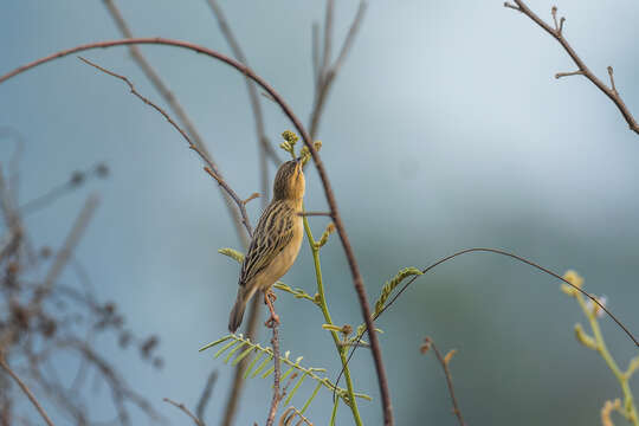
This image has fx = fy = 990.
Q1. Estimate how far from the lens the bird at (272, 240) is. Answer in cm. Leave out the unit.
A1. 55.2

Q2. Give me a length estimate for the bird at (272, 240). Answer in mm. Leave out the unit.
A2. 103

